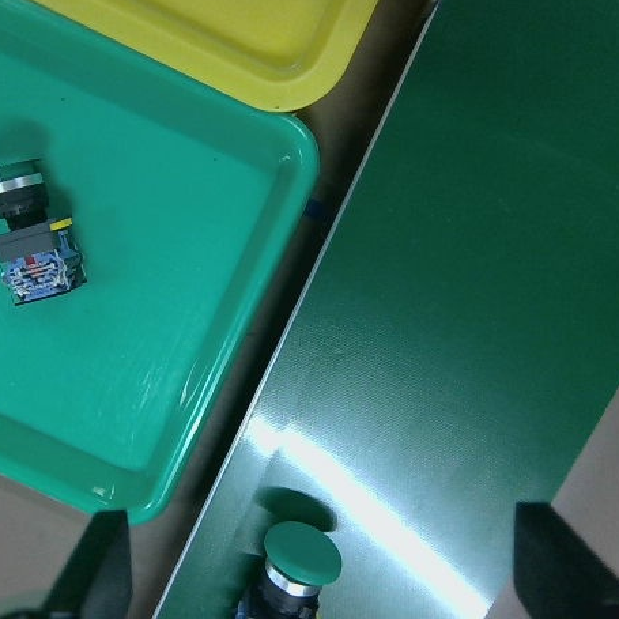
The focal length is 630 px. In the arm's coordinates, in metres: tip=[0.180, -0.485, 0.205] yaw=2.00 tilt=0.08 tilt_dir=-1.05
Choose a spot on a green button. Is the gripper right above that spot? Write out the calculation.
Green button: pixel (299, 550)
Spot straight below the gripper: (319, 377)
Error right in the picture ≈ -0.010 m
Error up in the picture ≈ -0.082 m
Picture right, in the arm's axes = (cos(yaw), sin(yaw)) = (cos(2.00), sin(2.00)) = (-0.416, 0.909)
Picture up, in the arm's axes = (-sin(yaw), cos(yaw)) = (-0.909, -0.416)
Move = error right * picture right + error up * picture up = -0.010 * (-0.416, 0.909) + (-0.082) * (-0.909, -0.416) = (0.079, 0.025) m
Goal = tip + move = (0.180, -0.485) + (0.079, 0.025) = (0.259, -0.460) m
Distance to move = sqrt(0.079^2 + 0.025^2) = 0.083 m
Lined up (within 0.02 m)? 0.083 >= 0.02, so no
